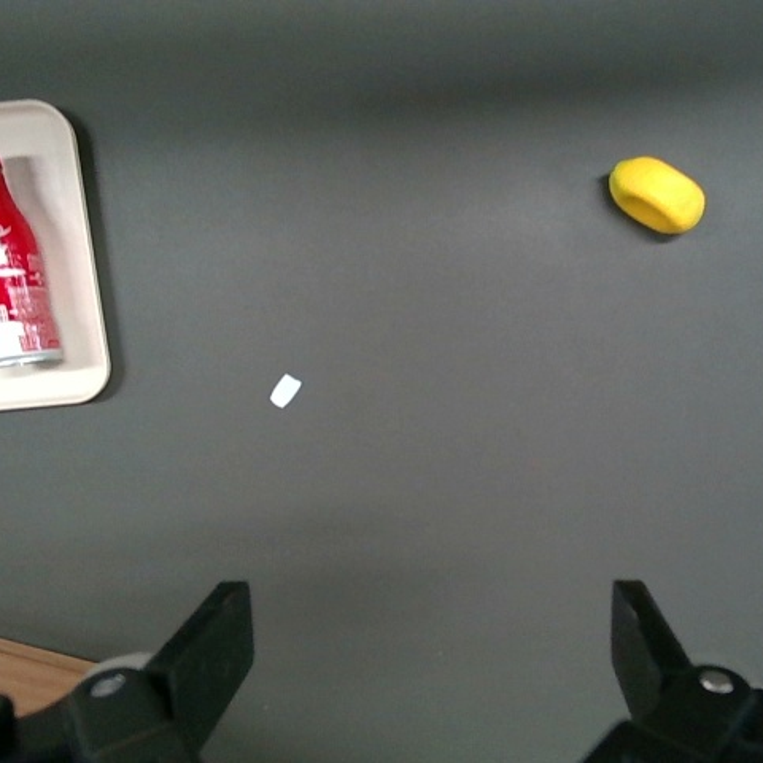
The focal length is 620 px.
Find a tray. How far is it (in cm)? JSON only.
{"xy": [88, 240], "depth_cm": 55.4}
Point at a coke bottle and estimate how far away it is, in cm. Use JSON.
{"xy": [7, 255], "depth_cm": 50.7}
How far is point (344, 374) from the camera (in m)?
0.569
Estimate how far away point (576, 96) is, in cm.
55.6
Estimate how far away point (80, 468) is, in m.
0.572
